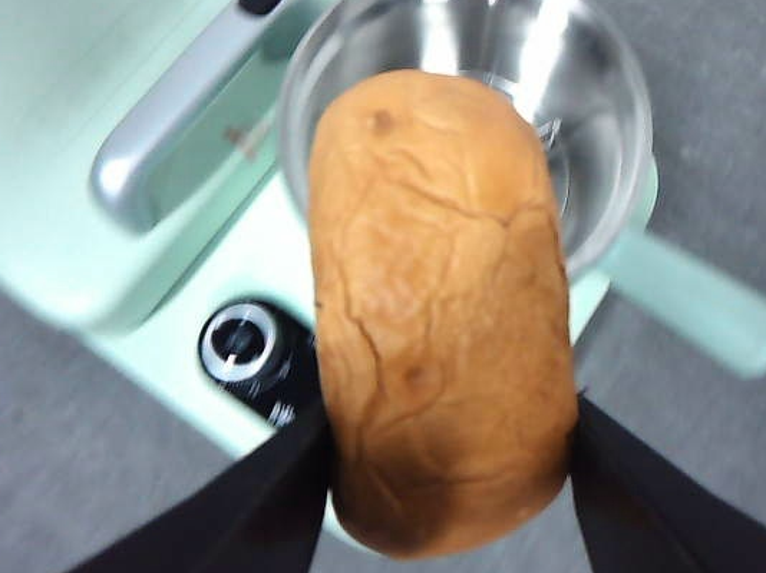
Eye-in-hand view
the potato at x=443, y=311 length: 8.1 centimeters.
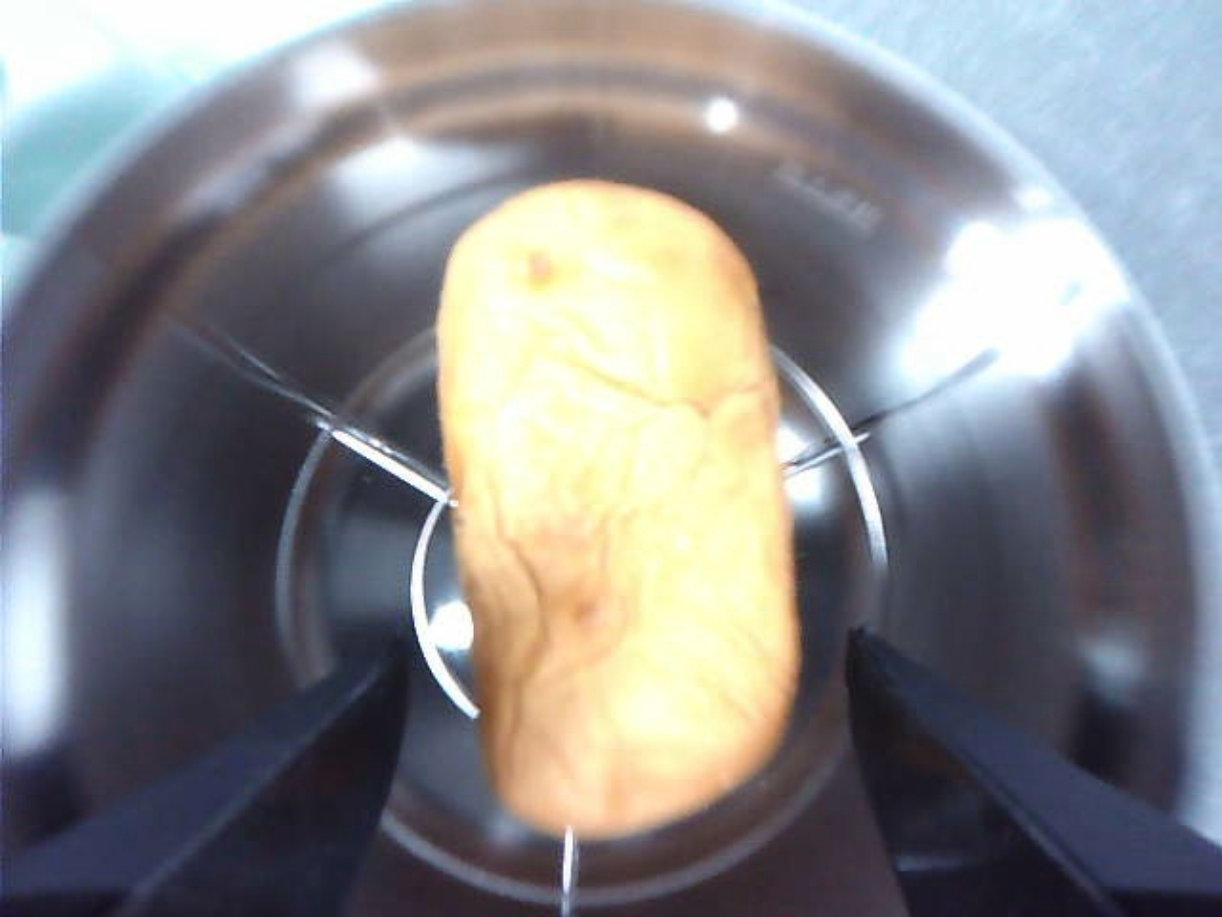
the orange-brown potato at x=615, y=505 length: 8.5 centimeters.
